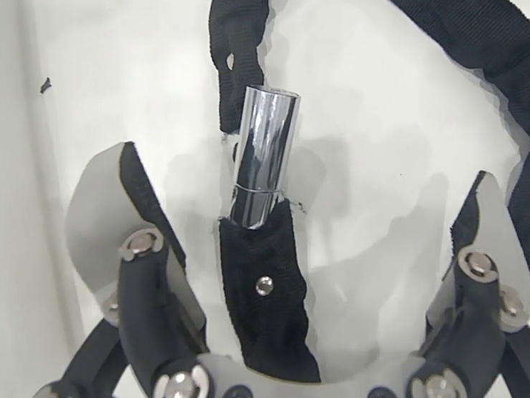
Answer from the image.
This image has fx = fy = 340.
- How wide does the cylinder measure (mm)?
- about 17 mm
- Actual length of the cylinder, please. In mm, please.
- about 47 mm
- Looking at this photo, what's the depth of the cylinder (mm)?
- about 110 mm
